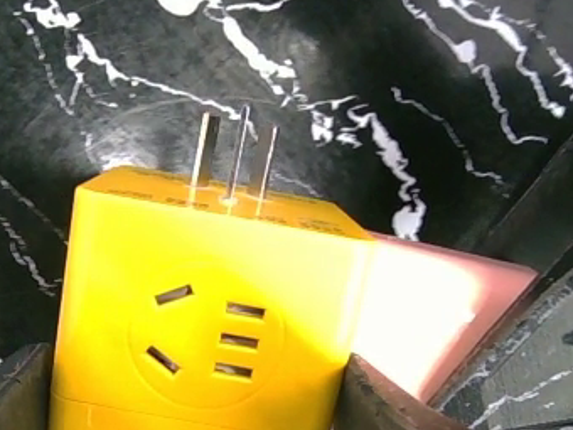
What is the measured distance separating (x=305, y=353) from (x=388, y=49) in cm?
11.7

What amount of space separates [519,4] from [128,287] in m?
0.17

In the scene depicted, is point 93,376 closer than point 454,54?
Yes

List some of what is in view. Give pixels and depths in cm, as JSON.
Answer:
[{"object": "yellow cube", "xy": [208, 326], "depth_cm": 12.6}]

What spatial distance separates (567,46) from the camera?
0.23 metres

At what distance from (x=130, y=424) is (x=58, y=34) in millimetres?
112

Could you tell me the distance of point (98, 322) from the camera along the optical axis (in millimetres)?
124

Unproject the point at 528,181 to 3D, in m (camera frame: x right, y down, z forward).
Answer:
(0.060, -0.008, 0.174)

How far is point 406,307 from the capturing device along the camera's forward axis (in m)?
0.15

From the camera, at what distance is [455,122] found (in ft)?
0.72

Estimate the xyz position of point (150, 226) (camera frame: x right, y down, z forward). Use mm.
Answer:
(-26, 2, 124)

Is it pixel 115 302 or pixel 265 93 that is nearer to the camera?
pixel 115 302

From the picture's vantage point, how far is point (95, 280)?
0.406ft

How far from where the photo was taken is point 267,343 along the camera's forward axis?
0.421ft

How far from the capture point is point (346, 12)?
209 millimetres

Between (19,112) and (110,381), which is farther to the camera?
(19,112)

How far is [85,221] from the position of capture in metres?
0.12

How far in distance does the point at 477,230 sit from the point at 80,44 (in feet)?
0.45
